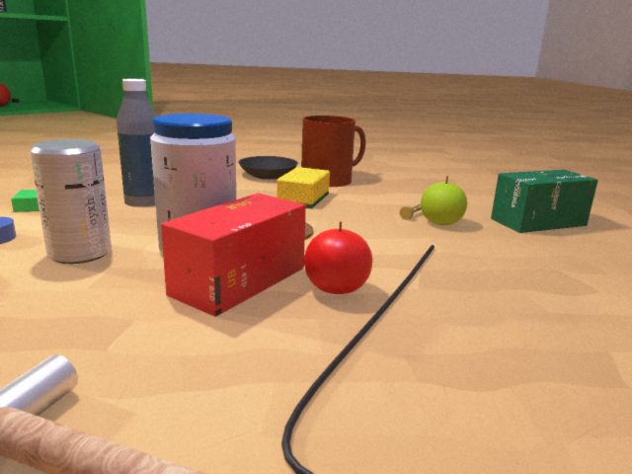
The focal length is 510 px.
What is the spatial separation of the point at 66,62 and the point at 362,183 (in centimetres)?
117.1

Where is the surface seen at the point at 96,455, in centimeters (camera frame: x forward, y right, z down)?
(26.5, -11.4, 11.4)

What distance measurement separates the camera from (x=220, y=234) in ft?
1.429

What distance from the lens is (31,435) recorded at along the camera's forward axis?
0.909 ft

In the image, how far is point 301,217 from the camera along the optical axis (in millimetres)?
525

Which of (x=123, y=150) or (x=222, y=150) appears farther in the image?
(x=123, y=150)

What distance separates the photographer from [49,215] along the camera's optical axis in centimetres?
51.9

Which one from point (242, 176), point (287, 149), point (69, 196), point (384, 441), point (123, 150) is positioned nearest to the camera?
point (384, 441)

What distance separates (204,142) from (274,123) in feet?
3.355

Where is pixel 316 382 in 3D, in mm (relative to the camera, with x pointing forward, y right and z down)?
(360, 0, 103)

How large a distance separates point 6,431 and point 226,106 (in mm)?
1687

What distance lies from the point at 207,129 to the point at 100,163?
124 millimetres

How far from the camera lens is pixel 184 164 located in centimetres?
51.2

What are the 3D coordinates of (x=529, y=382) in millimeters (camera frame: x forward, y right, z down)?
(379, 159, 108)

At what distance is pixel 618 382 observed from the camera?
383mm

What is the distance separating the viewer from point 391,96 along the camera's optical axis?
2472mm

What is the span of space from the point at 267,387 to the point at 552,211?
509mm

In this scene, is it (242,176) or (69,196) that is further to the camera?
(242,176)

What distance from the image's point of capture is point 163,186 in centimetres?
52.8

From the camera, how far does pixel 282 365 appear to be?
1.267 feet

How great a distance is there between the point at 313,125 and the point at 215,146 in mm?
350

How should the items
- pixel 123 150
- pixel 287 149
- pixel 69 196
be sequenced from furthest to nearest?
1. pixel 287 149
2. pixel 123 150
3. pixel 69 196
